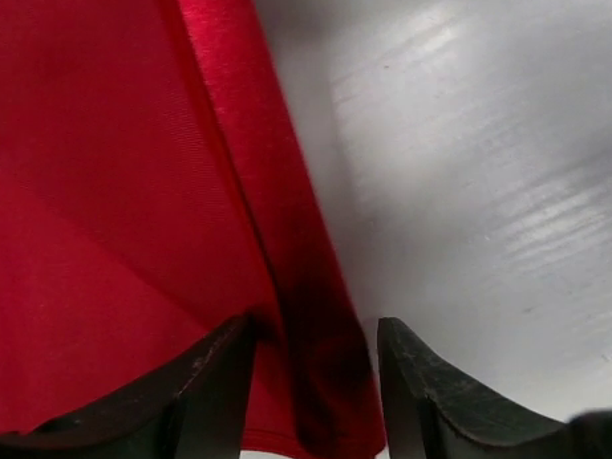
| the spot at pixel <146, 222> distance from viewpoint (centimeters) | 16.3 |
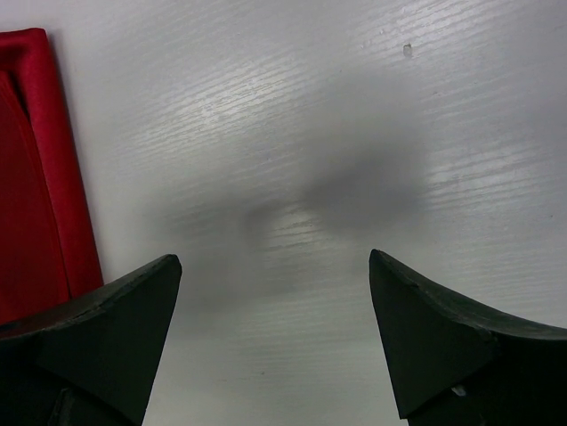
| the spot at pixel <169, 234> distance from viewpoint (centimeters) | 20.5 |
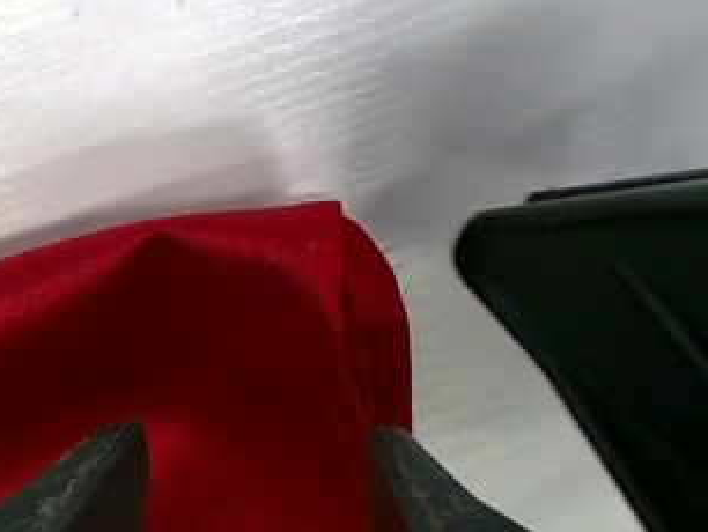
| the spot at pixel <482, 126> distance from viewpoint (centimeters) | 20.9 |
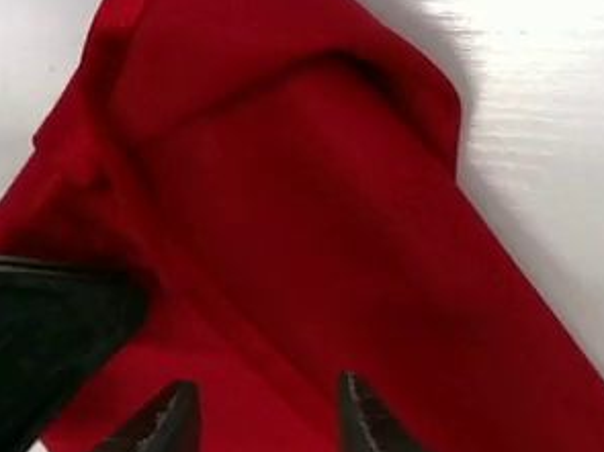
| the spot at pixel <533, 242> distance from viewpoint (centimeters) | 18.1 |
